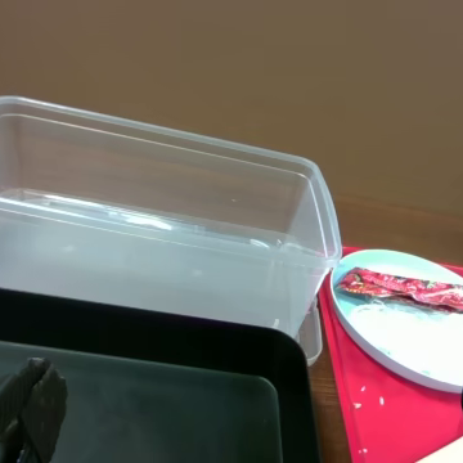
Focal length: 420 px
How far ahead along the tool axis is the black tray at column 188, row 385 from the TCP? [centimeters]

Around 14.2 centimeters.

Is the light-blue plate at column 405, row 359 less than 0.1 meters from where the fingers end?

No.

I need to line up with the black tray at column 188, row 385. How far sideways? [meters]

0.052 meters left.

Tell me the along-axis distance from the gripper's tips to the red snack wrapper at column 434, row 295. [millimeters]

Around 252 millimeters.

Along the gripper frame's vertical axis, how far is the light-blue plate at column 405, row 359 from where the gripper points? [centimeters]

18.1 centimeters down.

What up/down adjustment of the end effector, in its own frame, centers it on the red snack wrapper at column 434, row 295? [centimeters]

15.0 centimeters down.

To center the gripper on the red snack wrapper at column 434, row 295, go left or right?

Right.

